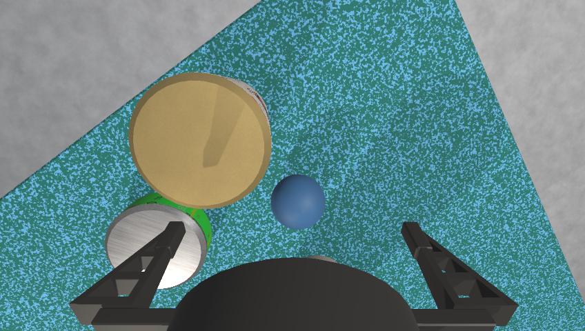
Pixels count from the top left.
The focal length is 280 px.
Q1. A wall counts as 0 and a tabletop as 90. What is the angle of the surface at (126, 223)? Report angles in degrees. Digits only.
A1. 90

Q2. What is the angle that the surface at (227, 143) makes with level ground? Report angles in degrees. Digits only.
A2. 0

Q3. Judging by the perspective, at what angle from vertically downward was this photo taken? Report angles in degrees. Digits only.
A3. 17

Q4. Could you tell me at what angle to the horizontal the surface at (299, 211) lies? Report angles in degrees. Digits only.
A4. 6

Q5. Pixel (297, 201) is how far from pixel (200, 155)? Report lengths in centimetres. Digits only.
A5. 10.2

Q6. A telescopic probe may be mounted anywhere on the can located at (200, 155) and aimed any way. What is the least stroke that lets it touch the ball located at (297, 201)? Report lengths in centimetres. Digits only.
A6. 3.1

